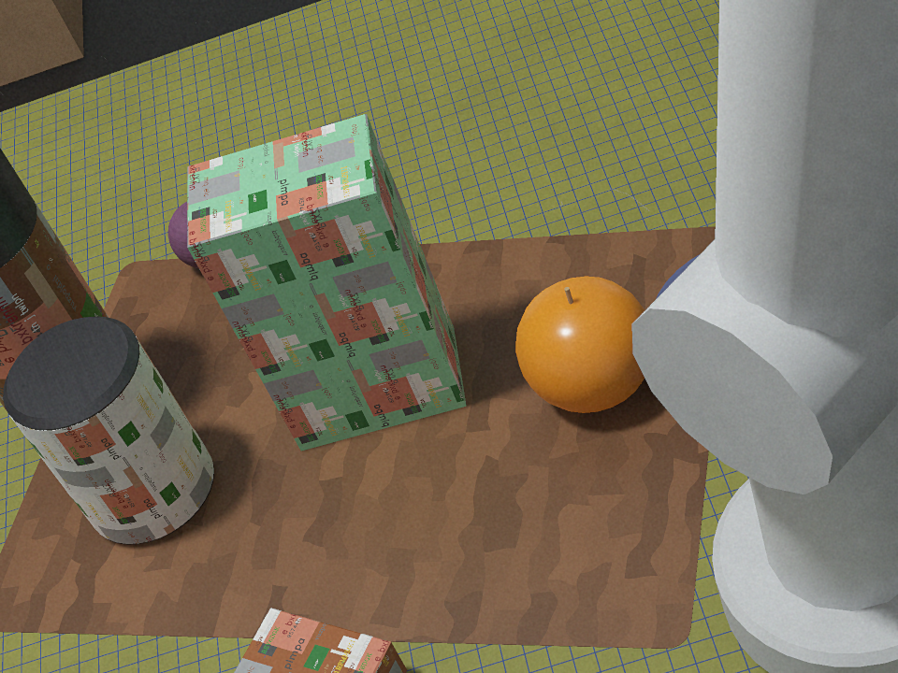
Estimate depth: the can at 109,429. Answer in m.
0.795 m
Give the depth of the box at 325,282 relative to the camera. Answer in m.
0.786 m
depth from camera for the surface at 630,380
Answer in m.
0.805 m
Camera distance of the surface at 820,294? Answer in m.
0.528 m
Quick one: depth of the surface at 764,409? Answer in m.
0.563 m
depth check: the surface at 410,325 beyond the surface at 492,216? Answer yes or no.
no
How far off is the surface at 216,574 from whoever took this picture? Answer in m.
0.835 m
